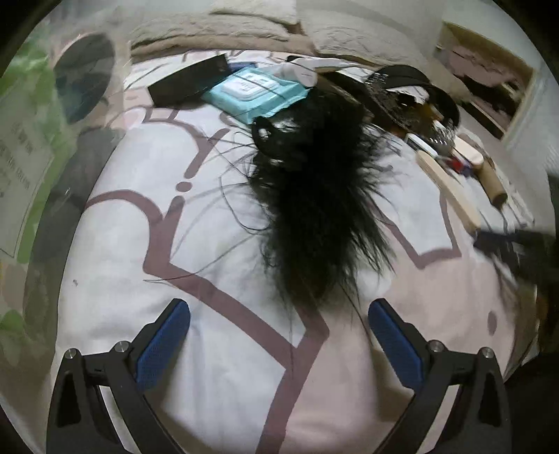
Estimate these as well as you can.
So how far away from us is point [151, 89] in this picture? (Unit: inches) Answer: 9.2
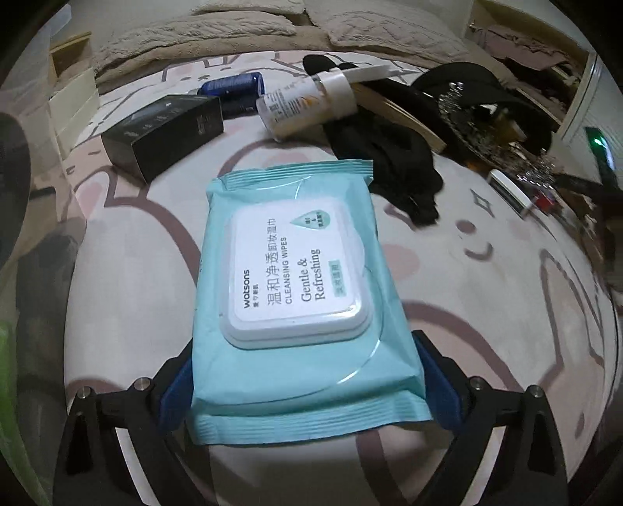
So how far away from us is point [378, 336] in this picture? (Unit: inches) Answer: 3.4
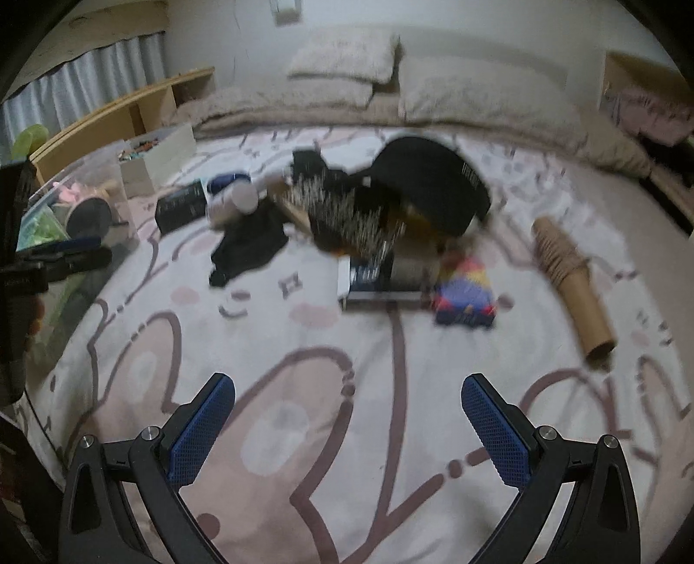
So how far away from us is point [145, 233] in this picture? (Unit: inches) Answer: 16.6
